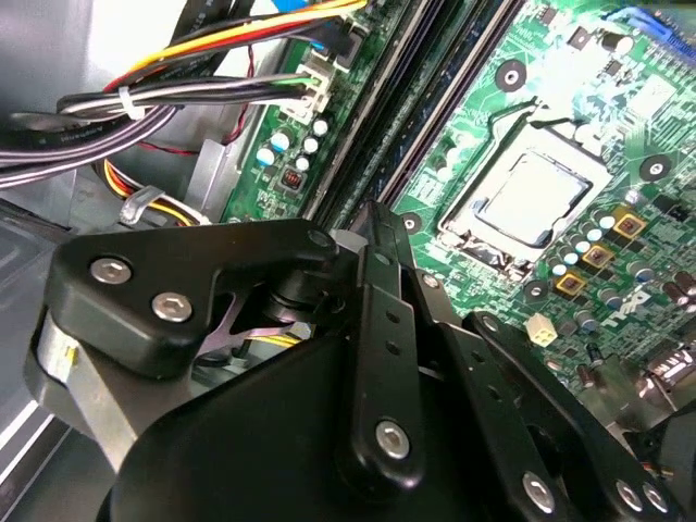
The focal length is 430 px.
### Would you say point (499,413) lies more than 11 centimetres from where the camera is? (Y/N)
N.

